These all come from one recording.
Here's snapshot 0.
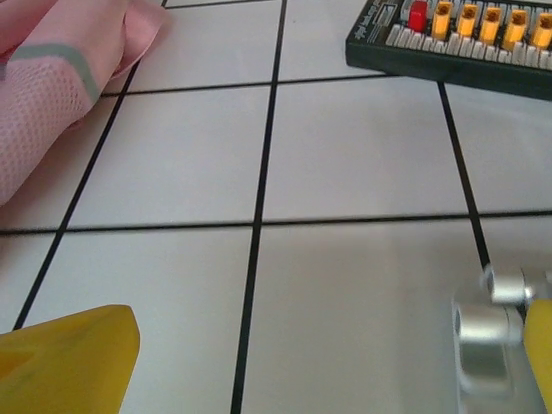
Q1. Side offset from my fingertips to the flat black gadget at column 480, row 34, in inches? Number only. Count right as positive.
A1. +3.5

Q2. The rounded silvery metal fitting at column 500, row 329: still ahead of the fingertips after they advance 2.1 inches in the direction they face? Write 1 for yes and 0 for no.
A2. 0

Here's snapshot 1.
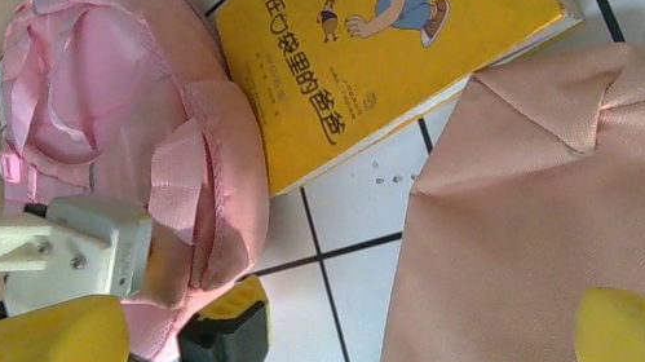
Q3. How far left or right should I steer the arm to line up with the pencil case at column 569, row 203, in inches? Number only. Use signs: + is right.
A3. +3.1

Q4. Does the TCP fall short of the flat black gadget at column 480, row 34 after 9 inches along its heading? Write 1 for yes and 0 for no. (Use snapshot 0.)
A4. 0

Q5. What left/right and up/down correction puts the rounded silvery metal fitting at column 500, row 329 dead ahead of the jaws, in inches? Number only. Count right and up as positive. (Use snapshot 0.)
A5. (+2.3, -1.3)

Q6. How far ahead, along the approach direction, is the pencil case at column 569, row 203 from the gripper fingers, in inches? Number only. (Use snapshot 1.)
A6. 3.2

